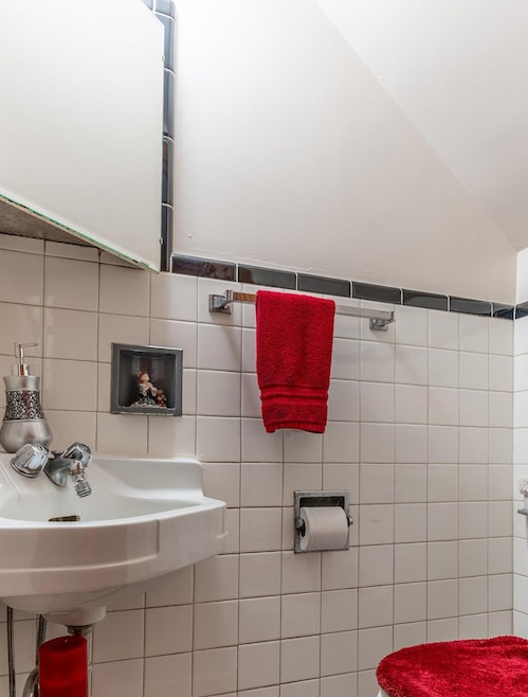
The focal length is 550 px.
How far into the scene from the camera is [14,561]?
784 millimetres

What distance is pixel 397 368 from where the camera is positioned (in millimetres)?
1645

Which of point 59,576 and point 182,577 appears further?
point 182,577

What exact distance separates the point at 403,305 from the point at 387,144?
0.49 meters

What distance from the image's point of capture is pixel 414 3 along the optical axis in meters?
1.49

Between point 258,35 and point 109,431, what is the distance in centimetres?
117

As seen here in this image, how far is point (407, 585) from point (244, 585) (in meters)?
0.51

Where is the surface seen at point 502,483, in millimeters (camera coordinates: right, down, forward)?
(777, 441, 1745)

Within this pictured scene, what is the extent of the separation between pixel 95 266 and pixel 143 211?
0.18 meters

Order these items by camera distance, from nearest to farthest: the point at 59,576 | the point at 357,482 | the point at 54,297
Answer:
1. the point at 59,576
2. the point at 54,297
3. the point at 357,482

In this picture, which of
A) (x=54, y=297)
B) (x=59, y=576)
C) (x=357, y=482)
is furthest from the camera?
(x=357, y=482)

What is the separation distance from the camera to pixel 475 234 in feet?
5.88

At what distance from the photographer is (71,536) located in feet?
2.62

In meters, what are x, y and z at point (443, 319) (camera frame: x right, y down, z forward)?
(0.57, -0.09, 1.73)

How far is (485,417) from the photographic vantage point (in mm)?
1751

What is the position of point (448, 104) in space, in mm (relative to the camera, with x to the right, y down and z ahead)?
(538, -709, 1613)

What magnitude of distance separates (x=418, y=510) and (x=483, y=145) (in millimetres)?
1113

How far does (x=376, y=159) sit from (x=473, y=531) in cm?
119

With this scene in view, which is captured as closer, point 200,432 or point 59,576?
point 59,576

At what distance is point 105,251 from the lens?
137cm

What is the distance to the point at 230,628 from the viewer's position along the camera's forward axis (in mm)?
1391

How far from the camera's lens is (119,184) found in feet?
4.35
